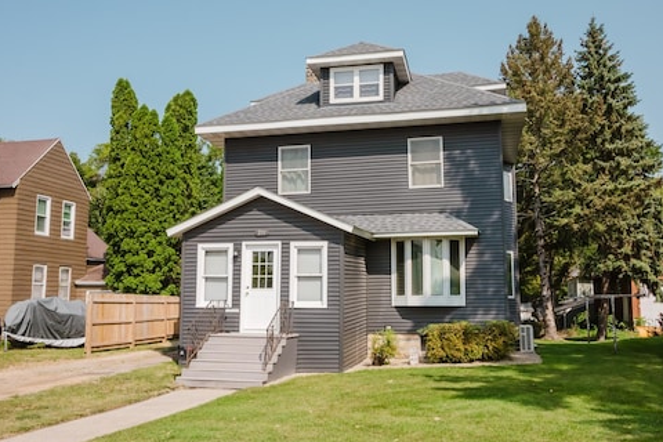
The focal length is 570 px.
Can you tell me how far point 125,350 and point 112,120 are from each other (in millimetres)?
13635

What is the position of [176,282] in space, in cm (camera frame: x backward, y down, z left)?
(-3026, 320, 803)

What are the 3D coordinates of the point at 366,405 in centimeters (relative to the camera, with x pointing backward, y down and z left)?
(-941, 306, -59)

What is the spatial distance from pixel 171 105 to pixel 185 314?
19.8 meters

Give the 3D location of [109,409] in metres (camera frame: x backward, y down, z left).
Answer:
(-10.03, 3.25, 3.80)

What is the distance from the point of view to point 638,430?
23.7ft

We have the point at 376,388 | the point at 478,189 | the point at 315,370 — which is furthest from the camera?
the point at 478,189

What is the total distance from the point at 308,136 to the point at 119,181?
1472cm

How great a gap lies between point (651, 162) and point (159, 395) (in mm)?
27176

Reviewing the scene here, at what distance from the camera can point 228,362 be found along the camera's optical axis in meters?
13.1

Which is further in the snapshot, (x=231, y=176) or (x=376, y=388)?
(x=231, y=176)

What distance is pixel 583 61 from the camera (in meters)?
30.8

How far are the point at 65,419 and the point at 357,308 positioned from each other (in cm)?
814

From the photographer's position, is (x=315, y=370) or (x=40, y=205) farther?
(x=40, y=205)

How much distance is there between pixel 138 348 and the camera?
21.9 m

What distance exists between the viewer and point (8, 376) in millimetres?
14590

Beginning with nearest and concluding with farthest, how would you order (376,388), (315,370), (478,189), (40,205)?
(376,388) → (315,370) → (478,189) → (40,205)

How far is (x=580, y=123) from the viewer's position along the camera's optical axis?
2762cm

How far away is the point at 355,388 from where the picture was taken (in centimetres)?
1118

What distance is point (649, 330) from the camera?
1285 inches

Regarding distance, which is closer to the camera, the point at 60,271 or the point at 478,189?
the point at 478,189

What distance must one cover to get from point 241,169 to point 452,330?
8558 mm

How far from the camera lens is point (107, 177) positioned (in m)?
30.2
